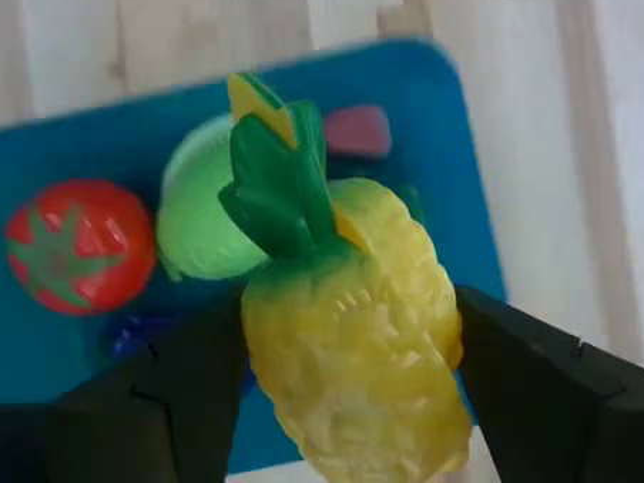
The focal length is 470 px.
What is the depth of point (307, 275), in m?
0.084
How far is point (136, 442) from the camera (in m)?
0.052
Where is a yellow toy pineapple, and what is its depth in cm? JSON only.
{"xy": [352, 321], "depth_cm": 8.1}
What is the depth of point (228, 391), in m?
0.085
